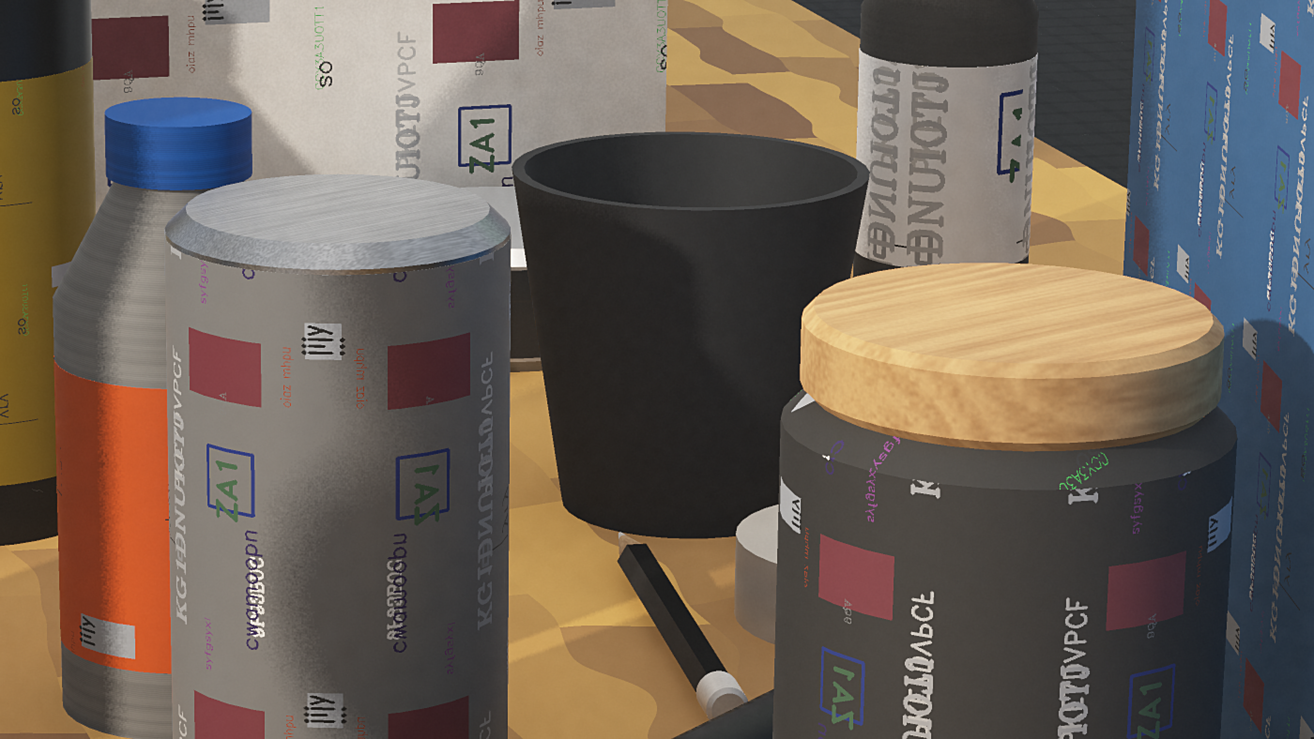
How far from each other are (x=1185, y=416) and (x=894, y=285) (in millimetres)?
62

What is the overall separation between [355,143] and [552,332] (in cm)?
21.9

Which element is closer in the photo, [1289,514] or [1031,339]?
[1031,339]

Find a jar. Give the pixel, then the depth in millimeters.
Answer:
(1003, 510), 663 millimeters

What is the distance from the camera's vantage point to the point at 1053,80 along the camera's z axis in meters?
5.025

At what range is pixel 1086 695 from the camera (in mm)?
673

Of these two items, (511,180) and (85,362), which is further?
(511,180)

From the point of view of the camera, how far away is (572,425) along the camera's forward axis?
979 mm

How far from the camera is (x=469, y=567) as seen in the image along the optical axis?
0.772m

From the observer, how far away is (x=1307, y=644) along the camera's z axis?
0.714 meters

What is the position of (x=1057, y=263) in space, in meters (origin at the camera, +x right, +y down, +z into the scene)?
(0.123, -0.033, 1.249)

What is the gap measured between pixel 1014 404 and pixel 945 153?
0.512m

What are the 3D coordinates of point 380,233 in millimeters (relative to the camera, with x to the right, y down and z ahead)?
(-51, -25, 754)

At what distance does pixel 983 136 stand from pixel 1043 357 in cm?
50.8

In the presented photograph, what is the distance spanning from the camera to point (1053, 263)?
125.0 centimetres

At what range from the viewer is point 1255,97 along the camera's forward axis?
0.749 meters

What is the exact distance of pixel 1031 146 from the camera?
1.186 m

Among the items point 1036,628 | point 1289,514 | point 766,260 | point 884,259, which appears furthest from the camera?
point 884,259

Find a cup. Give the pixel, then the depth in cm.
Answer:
(678, 314), 95.2 cm
